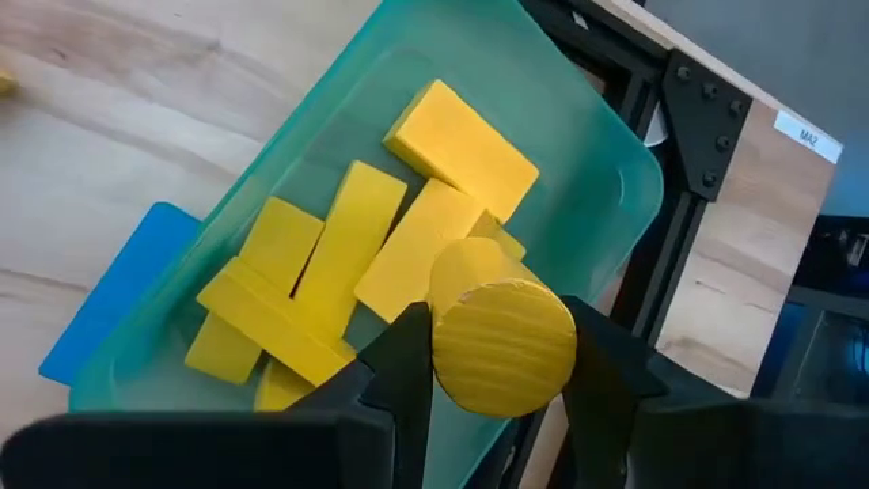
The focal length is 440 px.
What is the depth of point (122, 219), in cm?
17.4
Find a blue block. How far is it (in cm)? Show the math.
Location: (164, 235)
Opposite edges: (60, 382), (181, 210)
Size in the image = sqrt((181 - 60)**2 + (382 - 210)**2) = 210 px
Actual size ~ 7.7 cm
Distance = focal length * actual size / size in the image = 440 * 7.7 / 210 = 16.1 cm
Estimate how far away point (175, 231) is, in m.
0.167
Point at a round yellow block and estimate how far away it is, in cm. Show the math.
Location: (505, 328)
Opposite edges: (433, 332), (571, 320)
Size in the image = sqrt((571 - 433)**2 + (332 - 320)**2) = 139 px
Actual size ~ 2.7 cm
Distance = focal length * actual size / size in the image = 440 * 2.7 / 139 = 8.5 cm
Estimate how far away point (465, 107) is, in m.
0.179
